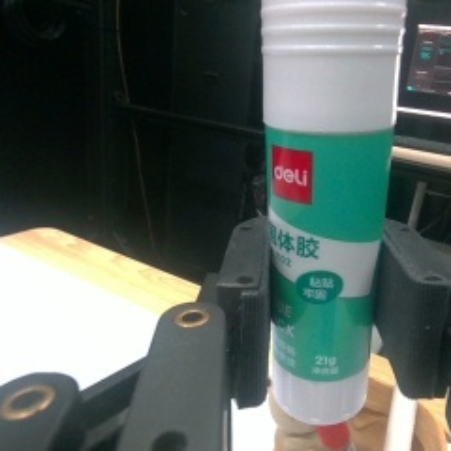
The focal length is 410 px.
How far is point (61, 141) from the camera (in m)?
1.224
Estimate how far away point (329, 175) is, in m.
0.078
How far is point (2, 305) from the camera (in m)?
0.356
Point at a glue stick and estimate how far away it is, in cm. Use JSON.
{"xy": [327, 217], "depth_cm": 8.1}
